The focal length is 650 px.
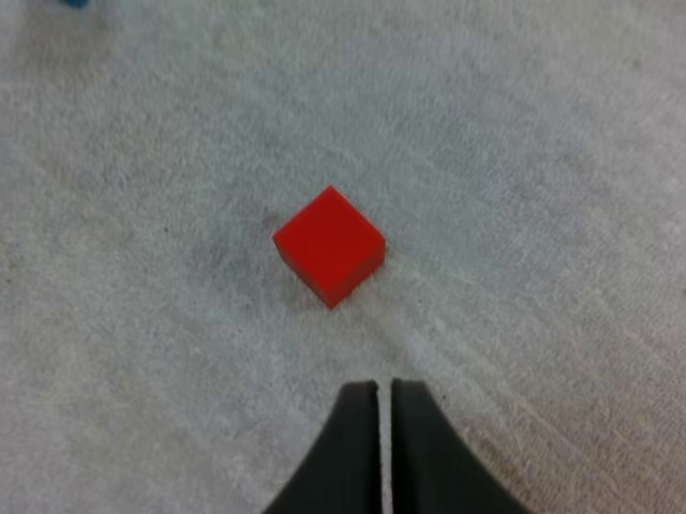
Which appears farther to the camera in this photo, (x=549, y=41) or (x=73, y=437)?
(x=549, y=41)

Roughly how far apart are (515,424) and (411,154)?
0.468 ft

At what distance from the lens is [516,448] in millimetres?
290

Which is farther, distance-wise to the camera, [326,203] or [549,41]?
[549,41]

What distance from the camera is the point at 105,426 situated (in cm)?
29.9

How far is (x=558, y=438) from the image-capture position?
291mm

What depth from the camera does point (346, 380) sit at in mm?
301

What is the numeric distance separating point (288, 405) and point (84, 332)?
104 millimetres

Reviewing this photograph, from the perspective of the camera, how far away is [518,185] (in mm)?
330

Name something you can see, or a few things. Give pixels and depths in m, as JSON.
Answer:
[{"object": "red cube", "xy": [329, 244], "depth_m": 0.282}]

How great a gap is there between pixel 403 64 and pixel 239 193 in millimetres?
114

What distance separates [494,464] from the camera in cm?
28.9

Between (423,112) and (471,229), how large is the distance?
7.1cm

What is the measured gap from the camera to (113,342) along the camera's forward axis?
0.311 metres

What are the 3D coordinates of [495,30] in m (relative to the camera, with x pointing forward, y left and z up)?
(0.357, -0.079, 0.129)

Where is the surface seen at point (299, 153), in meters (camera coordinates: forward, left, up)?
(0.340, 0.027, 0.059)

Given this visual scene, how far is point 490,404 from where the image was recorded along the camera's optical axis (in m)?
0.296
